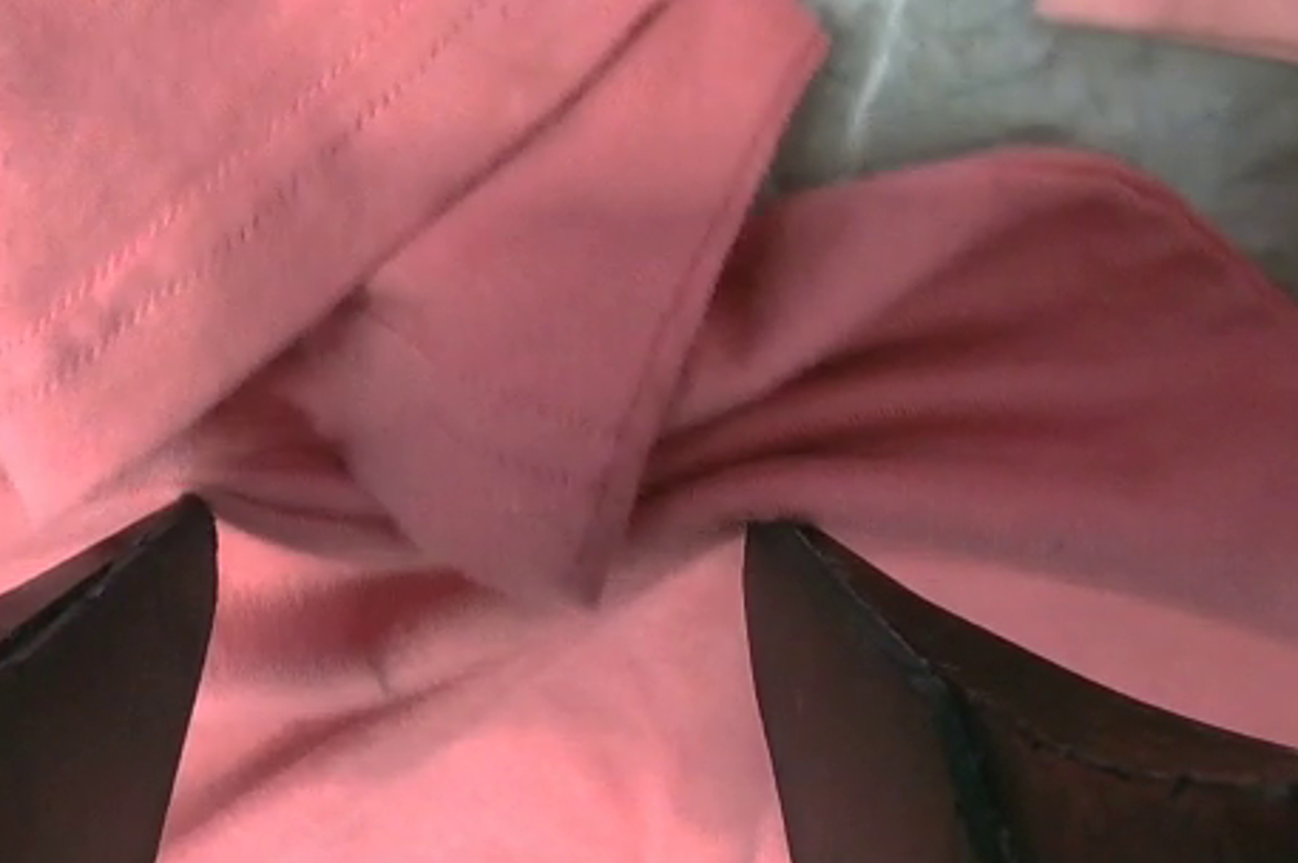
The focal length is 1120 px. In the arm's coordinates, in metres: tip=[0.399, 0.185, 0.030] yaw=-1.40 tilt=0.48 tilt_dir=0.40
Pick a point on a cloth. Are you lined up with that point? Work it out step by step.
Cloth: at (109, 114)
Going straight down, the gripper lands at: (480, 514)
Error right in the picture: about -0.044 m
Error up in the picture: about 0.054 m
Picture right, in the arm's axes = (cos(yaw), sin(yaw)) = (cos(-1.40), sin(-1.40)) = (0.170, -0.985)
Picture up, in the arm's axes = (-sin(yaw), cos(yaw)) = (0.985, 0.170)
Move = error right * picture right + error up * picture up = -0.044 * (0.170, -0.985) + 0.054 * (0.985, 0.170) = (0.046, 0.053) m
Target = tip + move = (0.399, 0.185) + (0.046, 0.053) = (0.445, 0.238) m
Distance to move = sqrt(0.046^2 + 0.053^2) = 0.070 m
Lined up (within 0.02 m)? 0.070 >= 0.02, so no
